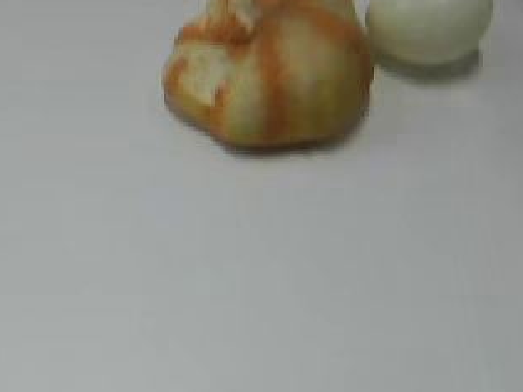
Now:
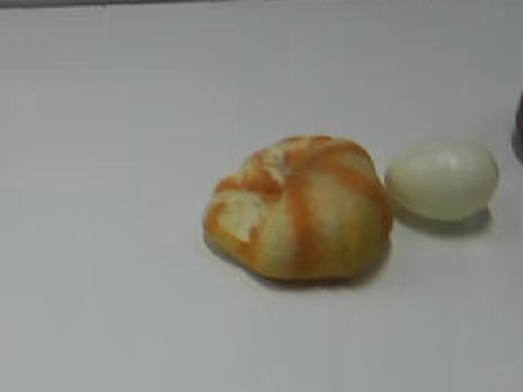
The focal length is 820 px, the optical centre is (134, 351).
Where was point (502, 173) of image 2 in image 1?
[495, 2]
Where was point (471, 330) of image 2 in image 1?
[456, 194]
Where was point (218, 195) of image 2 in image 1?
[179, 47]
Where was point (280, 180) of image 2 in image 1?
[249, 25]
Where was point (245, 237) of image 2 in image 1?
[209, 99]
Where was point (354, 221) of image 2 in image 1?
[331, 75]
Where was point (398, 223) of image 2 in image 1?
[378, 71]
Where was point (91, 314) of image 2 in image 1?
[43, 197]
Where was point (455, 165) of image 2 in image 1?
out of view
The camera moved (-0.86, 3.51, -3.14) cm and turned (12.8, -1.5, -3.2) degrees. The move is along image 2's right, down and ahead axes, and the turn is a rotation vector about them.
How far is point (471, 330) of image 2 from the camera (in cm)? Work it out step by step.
Match in image 1: (456, 194)
Lens distortion: small
Corrected for the turn = (456, 194) rotated by (-12.8, 1.5, 3.2) degrees = (479, 397)
Parallax in y = 397 - 330 = 67 px
Pixels from centre = 397 - 351 = 46 px
Depth = (focal length * move down - pixels from centre * move ahead) / parallax = (820 * 3.51 - 46 * (-3.14)) / 67 = (2878.2 - (-144.44)) / 67 = 3022.64 / 67 = 45.1 cm
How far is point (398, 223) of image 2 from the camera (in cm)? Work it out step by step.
Match in image 1: (378, 71)
Lens distortion: small
Corrected for the turn = (378, 71) rotated by (-12.8, 1.5, 3.2) degrees = (399, 276)
Parallax in y = 276 - 223 = 53 px
Pixels from centre = 276 - 351 = -75 px
Depth = (focal length * move down - pixels from centre * move ahead) / parallax = (820 * 3.51 - (-75) * (-3.14)) / 53 = (2878.2 - 235.5) / 53 = 2642.7 / 53 = 49.9 cm
